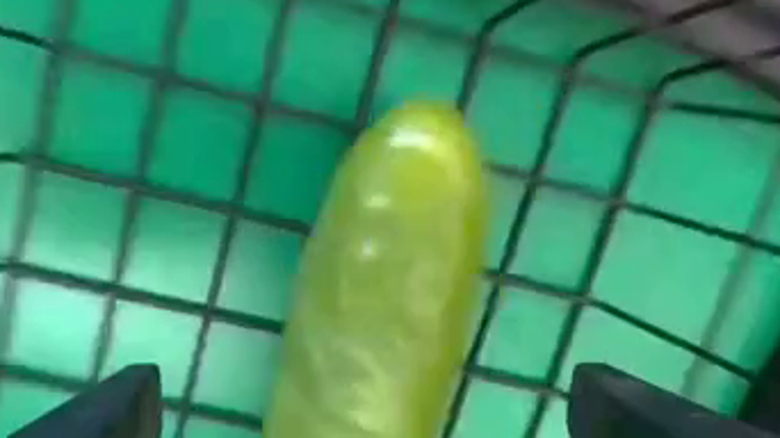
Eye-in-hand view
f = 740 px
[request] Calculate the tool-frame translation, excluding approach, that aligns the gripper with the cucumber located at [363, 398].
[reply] right by 1 mm and down by 30 mm
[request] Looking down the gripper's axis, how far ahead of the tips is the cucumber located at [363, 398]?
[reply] 57 mm
